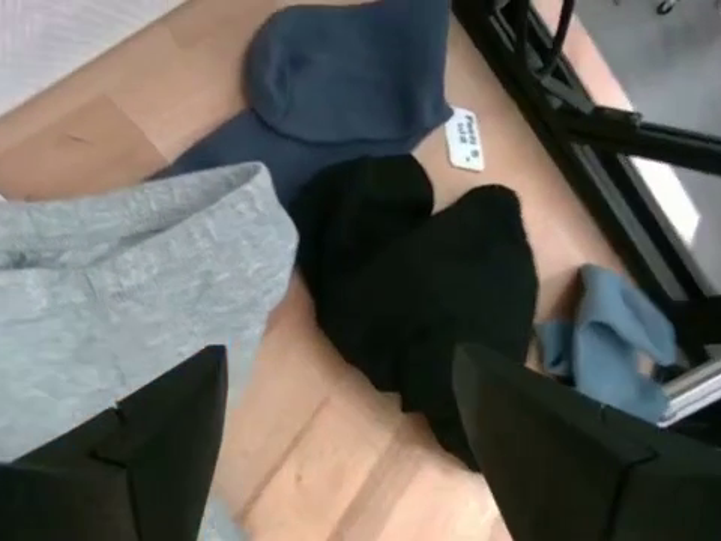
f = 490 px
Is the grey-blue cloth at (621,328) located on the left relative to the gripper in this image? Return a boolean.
false

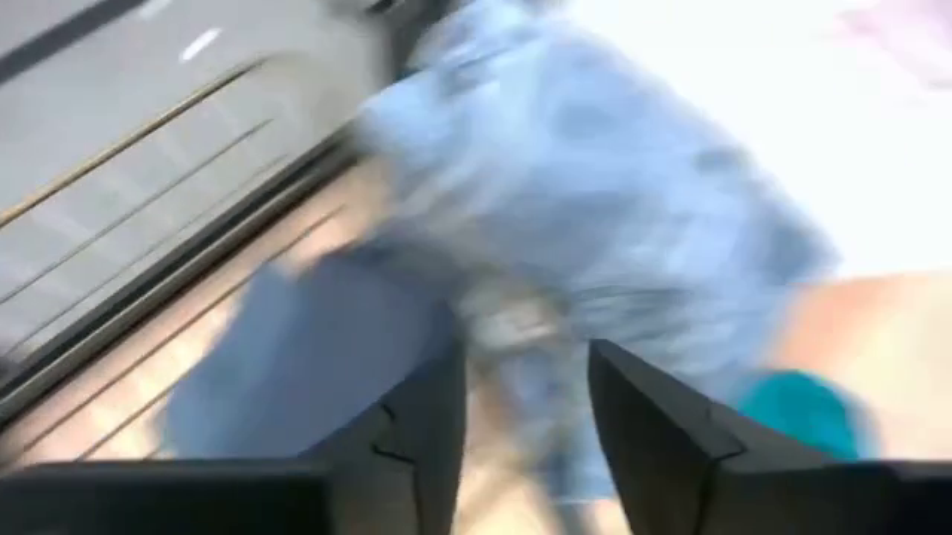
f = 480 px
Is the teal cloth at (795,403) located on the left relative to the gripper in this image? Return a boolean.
false

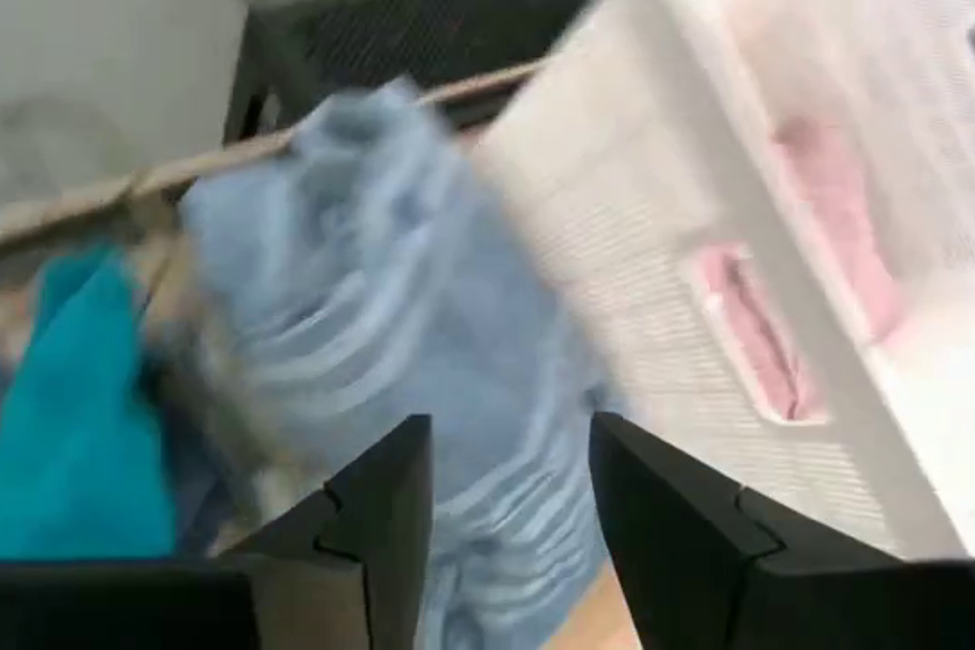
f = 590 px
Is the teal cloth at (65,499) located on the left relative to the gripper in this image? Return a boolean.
true

